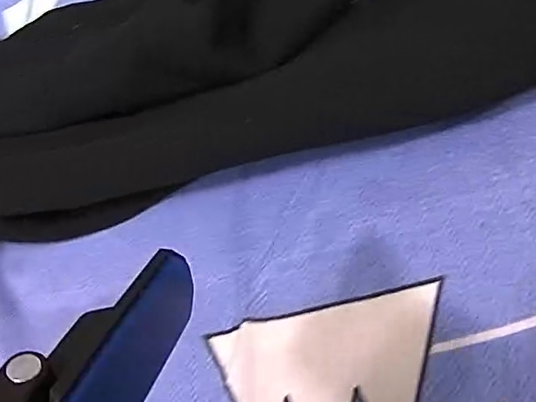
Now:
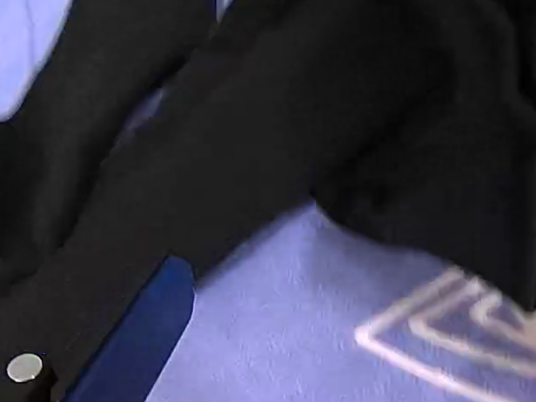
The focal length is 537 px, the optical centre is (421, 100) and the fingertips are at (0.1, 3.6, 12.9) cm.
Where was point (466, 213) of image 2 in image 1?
out of view
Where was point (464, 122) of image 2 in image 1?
out of view
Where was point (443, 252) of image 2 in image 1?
out of view
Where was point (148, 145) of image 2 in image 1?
out of view
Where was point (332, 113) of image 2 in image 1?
out of view
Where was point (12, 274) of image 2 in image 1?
[216, 77]
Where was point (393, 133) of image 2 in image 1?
out of view
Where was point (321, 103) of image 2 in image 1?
out of view
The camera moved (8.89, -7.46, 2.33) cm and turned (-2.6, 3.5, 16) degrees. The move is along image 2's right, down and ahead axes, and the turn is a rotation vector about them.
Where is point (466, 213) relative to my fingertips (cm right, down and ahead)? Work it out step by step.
In image 1: out of view, so can't triangulate
Estimated depth ≈ 13.7 cm
Right of the camera = (x − centre x) × depth ÷ focal length = (466 − 421) × 13.7 ÷ 537 = 1.1 cm
Down from the camera = (y − centre y) × depth ÷ focal length = (213 − 100) × 13.7 ÷ 537 = 2.9 cm
From the fingertips = (right, down, depth) − fingertips = (1.1, 2.9, 13.7) − (0.1, 3.6, 12.9) = (1.0, -0.7, 0.8) cm
Is that point where the fingertips would close? maybe
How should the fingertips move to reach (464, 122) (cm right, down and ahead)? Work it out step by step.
In image 1: out of view, so can't triangulate
Estimated depth ≈ 14.2 cm
Right of the camera = (x − centre x) × depth ÷ focal length = (464 − 421) × 14.2 ÷ 537 = 1.1 cm
Down from the camera = (y − centre y) × depth ÷ focal length = (122 − 100) × 14.2 ÷ 537 = 0.6 cm
From the fingertips = (right, down, depth) − fingertips = (1.1, 0.6, 14.2) − (0.1, 3.6, 12.9) = (1.0, -3.0, 1.3) cm
Is that point where the fingertips would close? no
